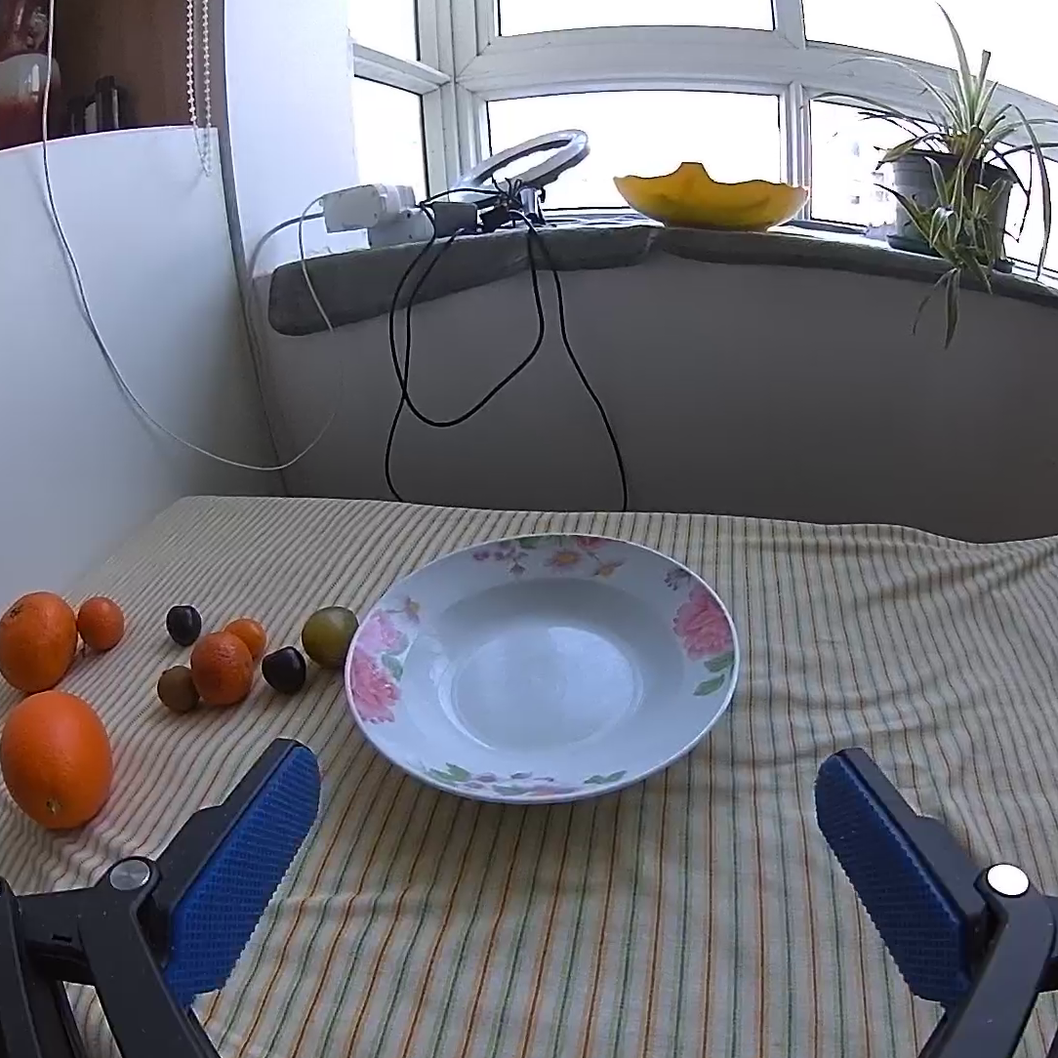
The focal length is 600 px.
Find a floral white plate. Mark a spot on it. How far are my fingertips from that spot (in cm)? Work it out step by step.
Where the fingertips would meet: pixel (567, 744), depth: about 12.9 cm
Floral white plate: pixel (540, 669), depth: about 29.1 cm
Ahead = object depth - fingertip depth = 29.1 - 12.9 = 16.2 cm
Right of the fingertips: about -1.2 cm
Down from the fingertips: about 0.7 cm
Distance = sqrt(ahead^2 + right^2 + down^2) = sqrt(16.2^2 + (-1.2)^2 + 0.7^2) = 16.3 cm
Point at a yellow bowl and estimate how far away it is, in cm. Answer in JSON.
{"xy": [686, 197], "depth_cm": 44.1}
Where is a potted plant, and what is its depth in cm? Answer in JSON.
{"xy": [957, 175], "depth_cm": 30.3}
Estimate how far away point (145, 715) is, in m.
0.274
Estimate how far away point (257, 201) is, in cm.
53.6
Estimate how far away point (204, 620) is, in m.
0.348
